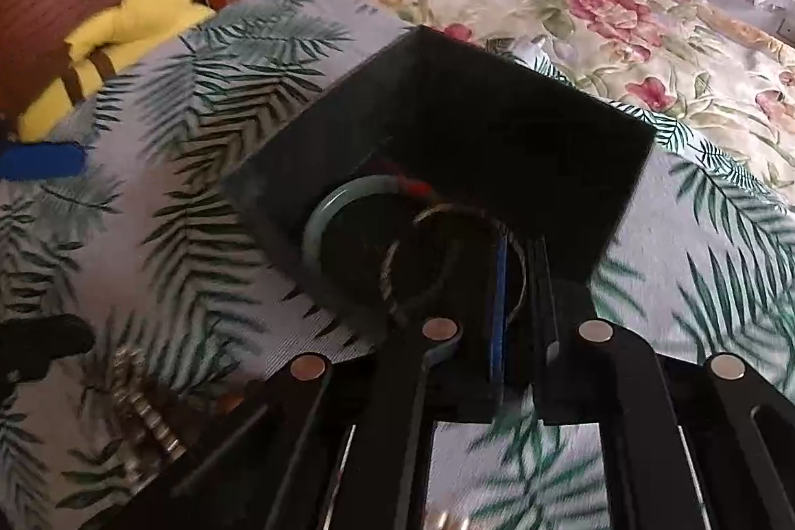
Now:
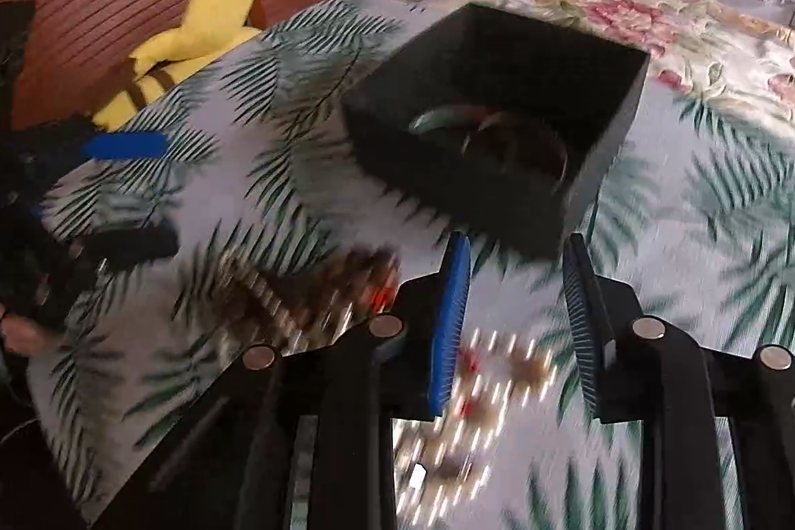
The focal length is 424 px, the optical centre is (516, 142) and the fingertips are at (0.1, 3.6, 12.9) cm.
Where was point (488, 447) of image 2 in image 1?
out of view
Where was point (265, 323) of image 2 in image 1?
[165, 457]
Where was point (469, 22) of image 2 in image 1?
[416, 56]
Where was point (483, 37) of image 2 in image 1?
[434, 74]
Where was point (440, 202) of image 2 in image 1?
[355, 329]
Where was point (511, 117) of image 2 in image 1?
[457, 206]
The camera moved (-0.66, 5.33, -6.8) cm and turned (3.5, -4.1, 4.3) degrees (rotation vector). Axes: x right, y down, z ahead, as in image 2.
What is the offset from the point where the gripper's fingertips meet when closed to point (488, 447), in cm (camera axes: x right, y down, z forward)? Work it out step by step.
Same point in image 1: out of view, so can't triangulate
Depth by eye ≈ 13.1 cm
Right of the camera ≈ -1.1 cm
Down from the camera ≈ 11.7 cm
From the fingertips = (right, down, depth) − fingertips = (-1.1, 11.7, 13.1) − (0.1, 3.6, 12.9) = (-1.2, 8.1, 0.2) cm
Between the fingers? no
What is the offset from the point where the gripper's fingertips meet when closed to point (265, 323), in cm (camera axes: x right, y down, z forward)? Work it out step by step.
Same point in image 1: (165, 457)
Lens distortion: too large to triangulate
Depth by eye ≈ 15.0 cm
Right of the camera ≈ -11.1 cm
Down from the camera ≈ 8.0 cm
From the fingertips = (right, down, depth) − fingertips = (-11.1, 8.0, 15.0) − (0.1, 3.6, 12.9) = (-11.2, 4.4, 2.1) cm
Between the fingers? no
